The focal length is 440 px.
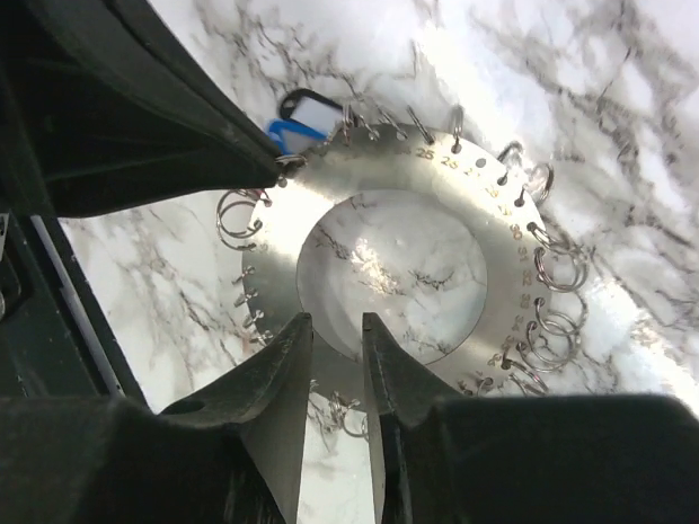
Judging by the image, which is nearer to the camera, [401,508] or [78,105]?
[401,508]

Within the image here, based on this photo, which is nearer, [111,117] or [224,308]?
[111,117]

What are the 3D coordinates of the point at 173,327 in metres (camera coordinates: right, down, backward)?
(-0.111, 0.041, -0.277)

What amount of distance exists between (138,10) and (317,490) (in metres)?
0.24

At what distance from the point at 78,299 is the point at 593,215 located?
32.7cm

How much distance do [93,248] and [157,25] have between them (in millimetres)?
220

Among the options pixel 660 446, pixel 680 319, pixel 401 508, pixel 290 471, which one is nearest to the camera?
pixel 660 446

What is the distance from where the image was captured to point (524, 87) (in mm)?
196

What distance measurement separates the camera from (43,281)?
32.2 centimetres

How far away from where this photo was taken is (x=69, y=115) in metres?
0.12

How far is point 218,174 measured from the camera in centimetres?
16.1

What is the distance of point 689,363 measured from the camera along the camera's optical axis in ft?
0.59

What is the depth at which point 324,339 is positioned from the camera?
8.70 inches

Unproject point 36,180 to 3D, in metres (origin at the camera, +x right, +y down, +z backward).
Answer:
(-0.088, -0.023, -0.123)

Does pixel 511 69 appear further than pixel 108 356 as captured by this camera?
No

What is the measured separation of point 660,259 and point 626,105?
6.6cm

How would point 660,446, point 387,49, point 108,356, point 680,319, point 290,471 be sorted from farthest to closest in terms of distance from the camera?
1. point 108,356
2. point 387,49
3. point 680,319
4. point 290,471
5. point 660,446

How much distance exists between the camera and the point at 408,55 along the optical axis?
214 mm

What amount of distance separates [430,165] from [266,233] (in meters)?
0.08

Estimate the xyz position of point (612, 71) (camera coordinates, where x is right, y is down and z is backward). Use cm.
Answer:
(11.0, -8.0, -18.3)

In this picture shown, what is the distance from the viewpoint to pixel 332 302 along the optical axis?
0.24 meters

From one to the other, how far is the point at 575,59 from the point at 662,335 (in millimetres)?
123

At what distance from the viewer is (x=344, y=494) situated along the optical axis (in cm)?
24.1
